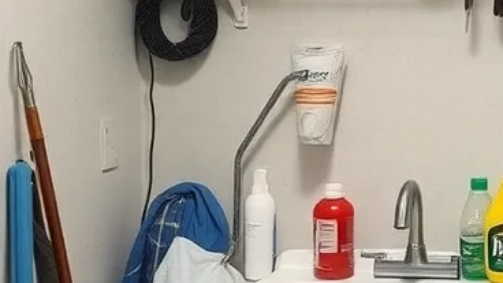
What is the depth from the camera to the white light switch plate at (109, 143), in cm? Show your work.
Edge pixels: (106, 118), (109, 173)
Physical span across the view ≈ 11.6 cm
Span in the image = √((109 − 106)² + (173 − 118)²) = 55 px
Focal length ≈ 1420 px
Distance from the camera = focal length × physical span / span in the image = 1420 × 11.6 / 55 = 299.5 cm
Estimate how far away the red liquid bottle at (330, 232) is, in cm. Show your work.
Edge pixels: (333, 183), (333, 281)
Physical span across the view ≈ 20.3 cm
Span in the image = 281 − 183 = 98 px
Distance from the camera = focal length × physical span / span in the image = 1420 × 20.3 / 98 = 294.1 cm
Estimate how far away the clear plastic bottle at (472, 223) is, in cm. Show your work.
Edge pixels: (477, 177), (472, 281)
Physical span across the view ≈ 21.6 cm
Span in the image = √((477 − 472)² + (281 − 177)²) = 104 px
Distance from the camera = focal length × physical span / span in the image = 1420 × 21.6 / 104 = 294.9 cm
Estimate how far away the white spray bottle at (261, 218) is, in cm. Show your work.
Edge pixels: (259, 168), (259, 281)
Physical span across the view ≈ 24.1 cm
Span in the image = 281 − 168 = 113 px
Distance from the camera = focal length × physical span / span in the image = 1420 × 24.1 / 113 = 302.8 cm
